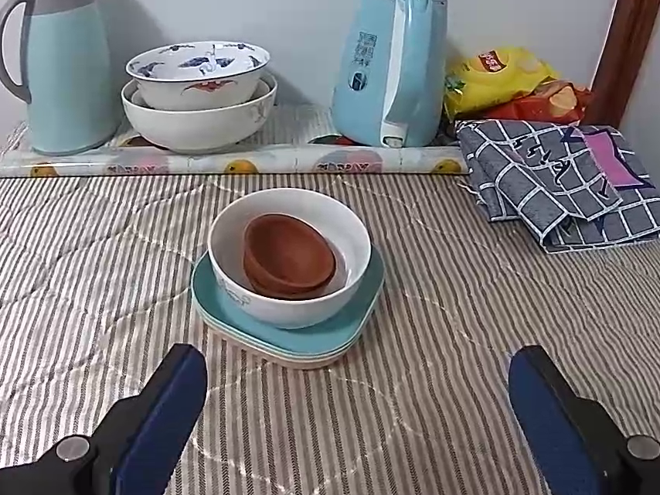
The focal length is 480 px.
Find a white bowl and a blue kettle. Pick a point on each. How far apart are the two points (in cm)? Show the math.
White bowl: at (324, 213), depth ≈ 39.4 cm
Blue kettle: at (389, 91), depth ≈ 54.9 cm
Difference across the image ≈ 16.3 cm
Depth difference = 54.9 - 39.4 = 15.5 cm
Straight-line distance = sqrt(difference across the image^2 + depth difference^2) = sqrt(16.3^2 + 15.5^2) = 22.5 cm
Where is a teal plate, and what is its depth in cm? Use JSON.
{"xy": [328, 339], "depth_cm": 34.2}
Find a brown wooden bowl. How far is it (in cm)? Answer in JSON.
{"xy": [290, 262], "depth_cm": 36.5}
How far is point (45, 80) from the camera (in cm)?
46.0
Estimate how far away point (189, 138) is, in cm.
50.0
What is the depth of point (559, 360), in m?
0.391
